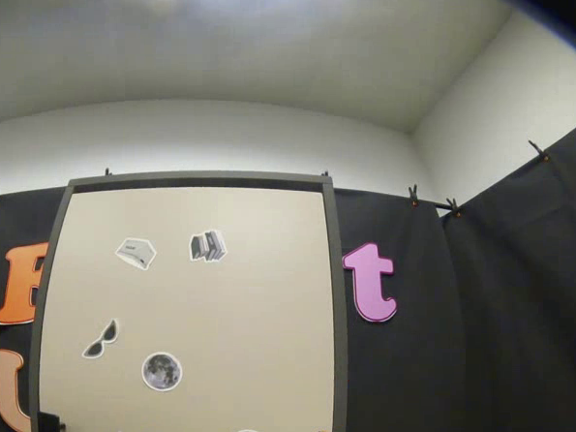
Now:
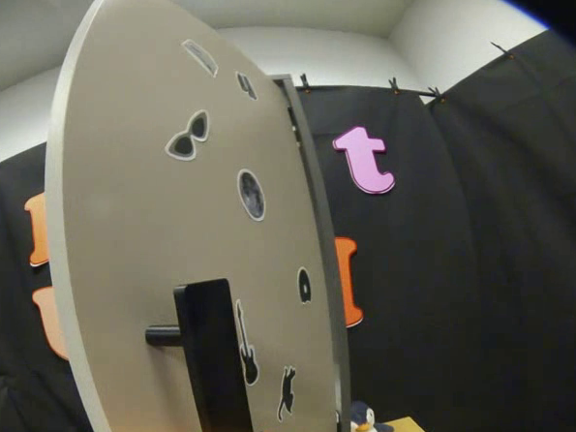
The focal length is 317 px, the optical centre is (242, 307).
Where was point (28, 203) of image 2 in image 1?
[11, 252]
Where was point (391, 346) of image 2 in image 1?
out of view
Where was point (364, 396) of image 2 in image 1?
out of view
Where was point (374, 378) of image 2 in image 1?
out of view
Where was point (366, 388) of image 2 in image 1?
out of view
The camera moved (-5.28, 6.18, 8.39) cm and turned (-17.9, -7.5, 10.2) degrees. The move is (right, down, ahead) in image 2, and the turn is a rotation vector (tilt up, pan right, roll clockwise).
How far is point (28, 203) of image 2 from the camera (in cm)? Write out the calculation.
In image 1: (11, 252)
Lens distortion: too large to triangulate
Estimated depth ~ 79.6 cm
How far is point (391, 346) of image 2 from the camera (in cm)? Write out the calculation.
In image 1: out of view, so can't triangulate
Estimated depth ~ 78.4 cm
